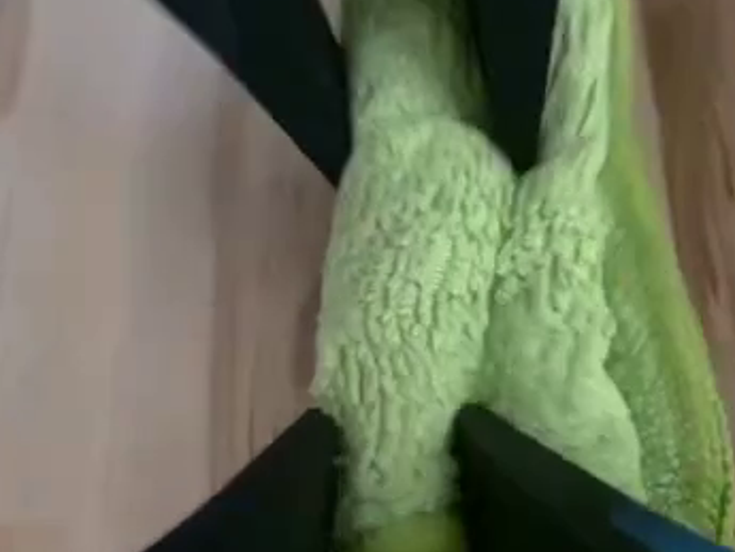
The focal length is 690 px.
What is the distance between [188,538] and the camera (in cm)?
6.3

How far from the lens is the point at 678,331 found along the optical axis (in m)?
0.103

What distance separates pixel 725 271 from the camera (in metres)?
0.110

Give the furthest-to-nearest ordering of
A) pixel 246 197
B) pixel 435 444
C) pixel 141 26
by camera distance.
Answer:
pixel 141 26
pixel 246 197
pixel 435 444

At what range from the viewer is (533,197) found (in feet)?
0.351

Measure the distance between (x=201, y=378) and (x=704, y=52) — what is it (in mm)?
115

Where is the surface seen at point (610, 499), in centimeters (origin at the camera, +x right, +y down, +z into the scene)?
(2.6, 2.4, 7.3)

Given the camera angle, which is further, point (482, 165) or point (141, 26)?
point (141, 26)

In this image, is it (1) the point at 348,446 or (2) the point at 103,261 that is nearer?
(1) the point at 348,446

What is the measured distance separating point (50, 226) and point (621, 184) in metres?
0.150

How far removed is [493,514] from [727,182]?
0.068m

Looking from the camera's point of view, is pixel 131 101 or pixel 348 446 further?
pixel 131 101

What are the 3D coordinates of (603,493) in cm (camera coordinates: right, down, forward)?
(2.5, 2.3, 7.4)

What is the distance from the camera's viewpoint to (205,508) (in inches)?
2.76

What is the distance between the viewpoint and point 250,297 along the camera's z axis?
0.493 ft

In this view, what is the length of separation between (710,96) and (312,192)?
77 mm

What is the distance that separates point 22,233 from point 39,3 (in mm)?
83

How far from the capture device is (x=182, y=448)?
147 millimetres

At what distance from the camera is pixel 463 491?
94 mm

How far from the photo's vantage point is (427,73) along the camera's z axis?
11.6 cm

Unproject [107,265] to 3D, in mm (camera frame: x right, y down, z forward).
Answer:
(-67, -3, 174)

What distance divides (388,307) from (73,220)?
0.400ft

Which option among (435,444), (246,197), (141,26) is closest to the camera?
(435,444)
